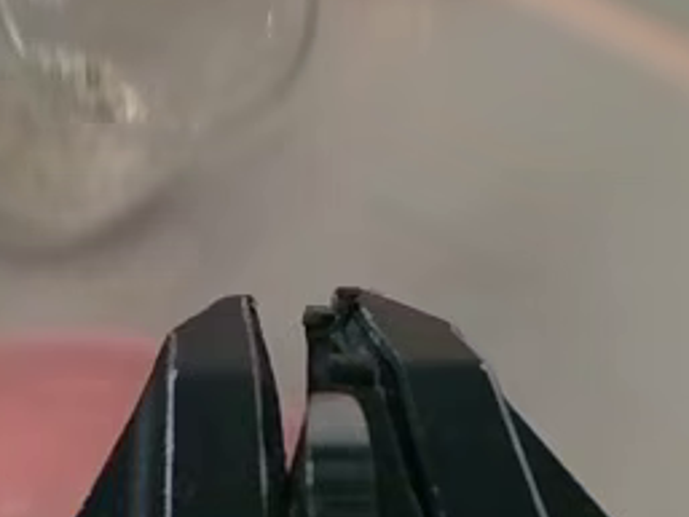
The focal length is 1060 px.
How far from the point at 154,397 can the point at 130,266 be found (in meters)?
0.239

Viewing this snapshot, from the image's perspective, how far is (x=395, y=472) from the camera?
7.1 centimetres

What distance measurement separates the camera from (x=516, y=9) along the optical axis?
0.457 metres

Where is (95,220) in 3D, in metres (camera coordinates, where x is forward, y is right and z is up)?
(0.317, -0.076, 0.012)

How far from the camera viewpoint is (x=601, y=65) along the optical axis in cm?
43.4

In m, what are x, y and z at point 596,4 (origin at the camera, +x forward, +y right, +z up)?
(0.468, 0.107, 0.109)

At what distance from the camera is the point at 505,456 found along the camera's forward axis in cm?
7.2

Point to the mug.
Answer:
(148, 14)

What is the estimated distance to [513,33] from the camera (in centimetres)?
44.3

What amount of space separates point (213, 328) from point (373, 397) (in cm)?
1.4

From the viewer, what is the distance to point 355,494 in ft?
0.215

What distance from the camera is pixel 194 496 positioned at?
2.56 inches

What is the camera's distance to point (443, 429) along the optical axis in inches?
2.86
